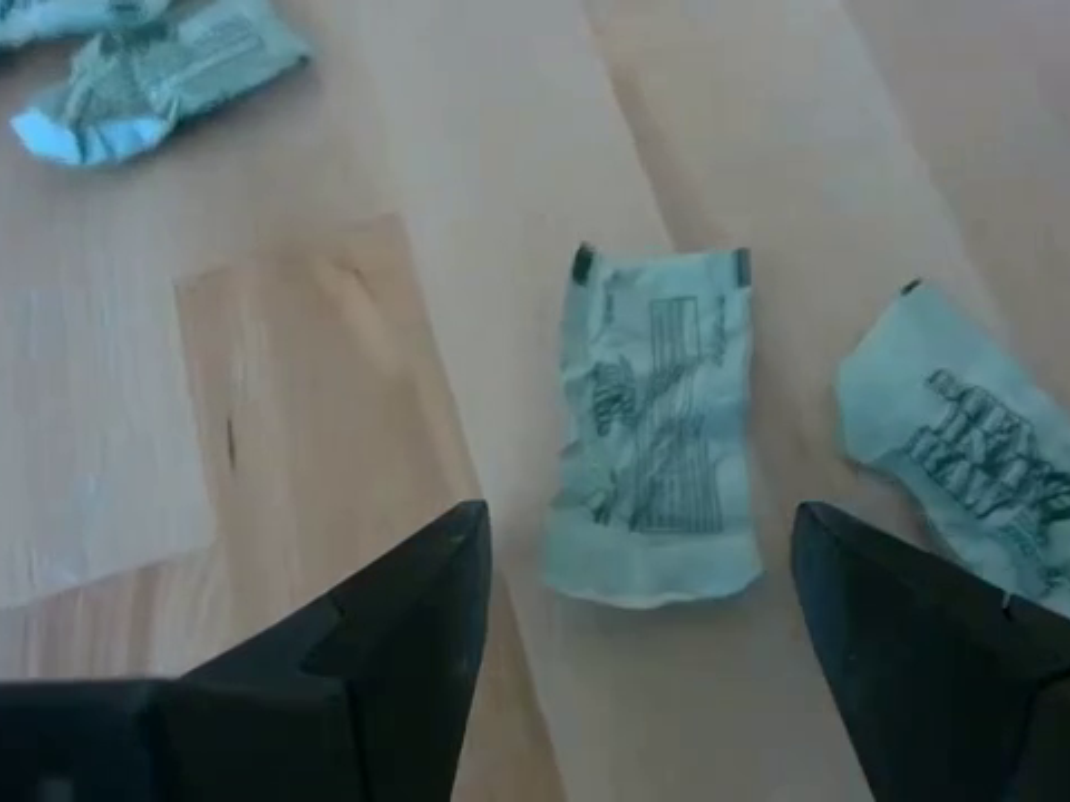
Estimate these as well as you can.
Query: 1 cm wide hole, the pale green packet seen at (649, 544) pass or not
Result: Nope.
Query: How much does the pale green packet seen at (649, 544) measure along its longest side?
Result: 5.6 cm.
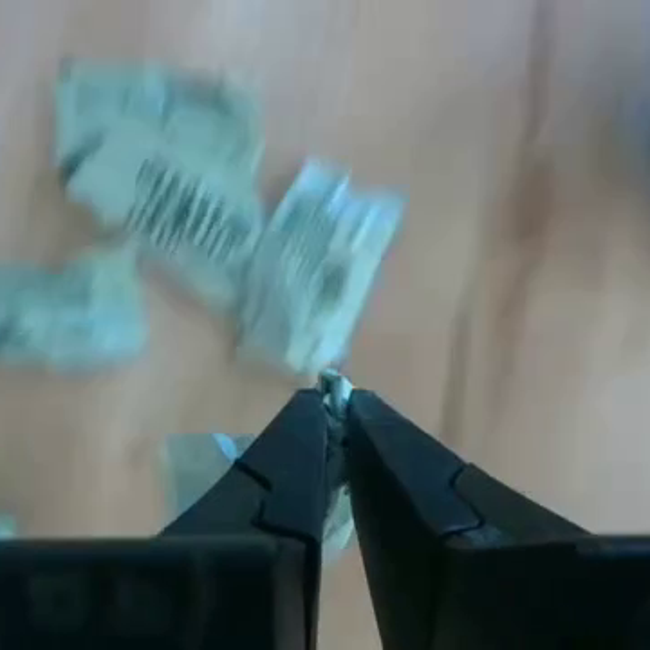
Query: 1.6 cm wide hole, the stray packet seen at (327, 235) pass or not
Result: Nope.
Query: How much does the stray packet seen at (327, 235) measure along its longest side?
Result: 5.2 cm.
